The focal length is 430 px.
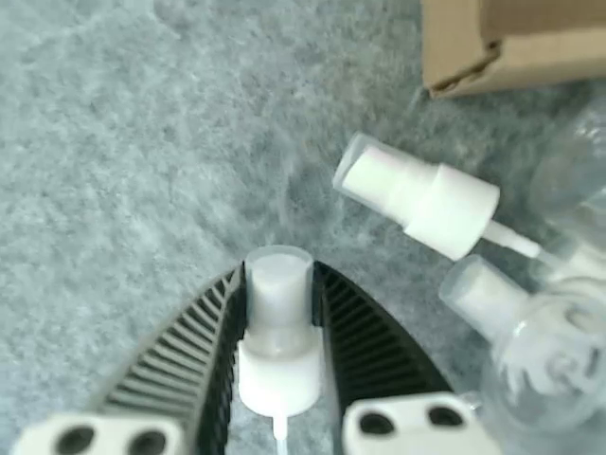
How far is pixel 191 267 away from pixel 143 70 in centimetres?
7.1

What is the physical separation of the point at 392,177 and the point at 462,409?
0.068 m

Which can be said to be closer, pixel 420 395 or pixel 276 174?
pixel 420 395

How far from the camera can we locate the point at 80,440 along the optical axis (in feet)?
0.236

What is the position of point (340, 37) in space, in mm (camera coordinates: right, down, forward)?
(12, -63, 140)

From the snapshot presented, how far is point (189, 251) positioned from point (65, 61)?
80mm

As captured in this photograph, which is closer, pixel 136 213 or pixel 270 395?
pixel 270 395

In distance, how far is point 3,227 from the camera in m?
0.166

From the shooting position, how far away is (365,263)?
152 millimetres

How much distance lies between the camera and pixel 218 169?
15.1 cm

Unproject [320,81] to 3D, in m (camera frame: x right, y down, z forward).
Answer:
(0.005, -0.050, 0.144)

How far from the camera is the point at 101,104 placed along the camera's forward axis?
153mm

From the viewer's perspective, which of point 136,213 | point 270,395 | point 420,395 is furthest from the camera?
point 136,213

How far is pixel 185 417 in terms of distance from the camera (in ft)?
0.259

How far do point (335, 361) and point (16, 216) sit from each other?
14.2 centimetres

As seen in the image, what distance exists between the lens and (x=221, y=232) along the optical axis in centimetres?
15.4

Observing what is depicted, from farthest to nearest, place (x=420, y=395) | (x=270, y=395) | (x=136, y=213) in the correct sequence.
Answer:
1. (x=136, y=213)
2. (x=270, y=395)
3. (x=420, y=395)

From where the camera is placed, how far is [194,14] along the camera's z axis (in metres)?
0.143

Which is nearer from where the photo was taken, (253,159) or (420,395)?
(420,395)

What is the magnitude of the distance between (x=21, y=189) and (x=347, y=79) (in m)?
0.128

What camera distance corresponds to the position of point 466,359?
0.526ft

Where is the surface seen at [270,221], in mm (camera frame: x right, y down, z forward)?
(-12, -3, 152)

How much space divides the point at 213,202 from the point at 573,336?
0.124 m
